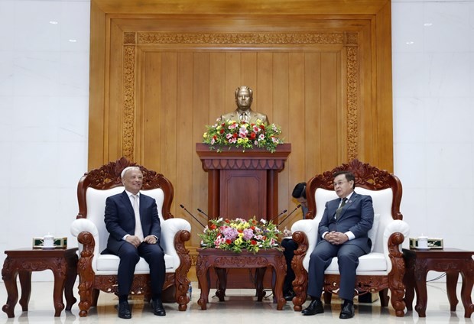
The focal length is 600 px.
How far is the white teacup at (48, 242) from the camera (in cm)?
504.3
